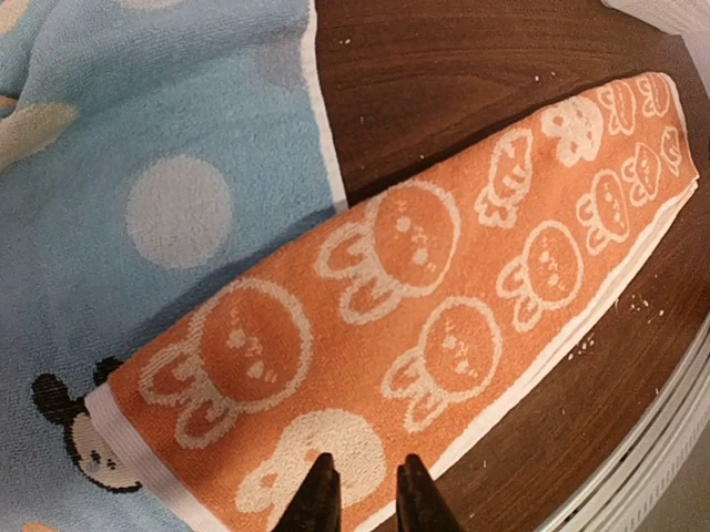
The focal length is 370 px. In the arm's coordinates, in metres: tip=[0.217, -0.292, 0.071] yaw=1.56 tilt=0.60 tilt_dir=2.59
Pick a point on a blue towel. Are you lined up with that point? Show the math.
Blue towel: at (169, 154)
Where the gripper would land if lowered straight down: (325, 420)
Gap right in the image ≈ -0.066 m
Gap up in the image ≈ 0.104 m
Image right, in the arm's axes = (cos(yaw), sin(yaw)) = (cos(1.56), sin(1.56)) = (0.011, 1.000)
Image up, in the arm's axes = (-sin(yaw), cos(yaw)) = (-1.000, 0.011)
Move = gap right × image right + gap up × image up = -0.066 × (0.011, 1.000) + 0.104 × (-1.000, 0.011) = (-0.105, -0.065) m
New position = tip + move = (0.217, -0.292) + (-0.105, -0.065) = (0.112, -0.357) m
Distance to move = √((-0.105)² + (-0.065)²) = 0.123 m
Lined up (within 0.02 m)? 0.123 ≥ 0.02, so no
